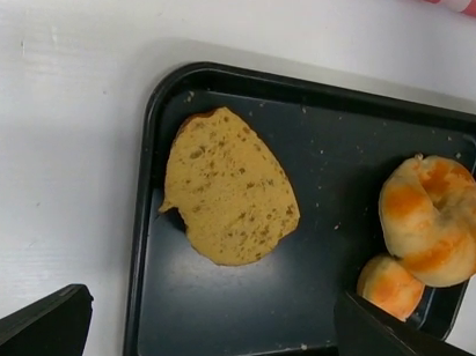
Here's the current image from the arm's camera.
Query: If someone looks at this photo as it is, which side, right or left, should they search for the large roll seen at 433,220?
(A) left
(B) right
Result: B
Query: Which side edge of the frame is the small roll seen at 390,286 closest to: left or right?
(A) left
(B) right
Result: B
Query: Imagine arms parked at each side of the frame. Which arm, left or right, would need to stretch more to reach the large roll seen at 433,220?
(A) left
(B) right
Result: A
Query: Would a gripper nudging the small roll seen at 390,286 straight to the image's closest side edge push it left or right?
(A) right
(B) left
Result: A
